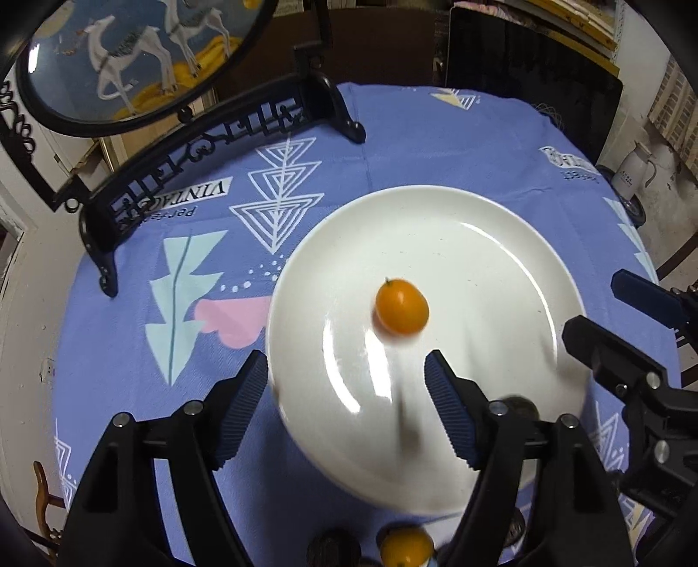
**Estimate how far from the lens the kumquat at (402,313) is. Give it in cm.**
Estimated at 16.6 centimeters.

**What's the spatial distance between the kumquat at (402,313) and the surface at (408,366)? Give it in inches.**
Close to 1.7 inches.

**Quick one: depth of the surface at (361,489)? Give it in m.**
I'd estimate 0.124 meters.

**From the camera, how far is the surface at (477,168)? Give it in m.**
0.277 meters, roughly.

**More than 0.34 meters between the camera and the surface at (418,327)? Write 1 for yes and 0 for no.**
0

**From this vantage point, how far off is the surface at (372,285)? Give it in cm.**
The camera is 21.1 centimeters from the surface at (372,285).

